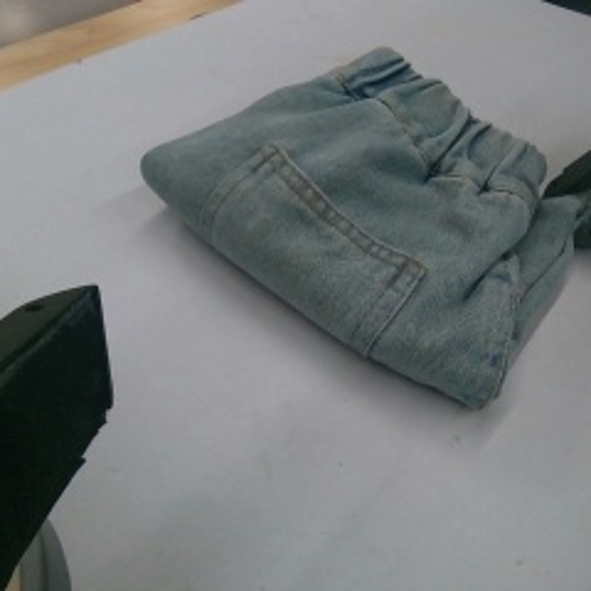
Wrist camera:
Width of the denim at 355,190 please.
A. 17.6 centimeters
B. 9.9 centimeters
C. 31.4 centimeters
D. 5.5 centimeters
A

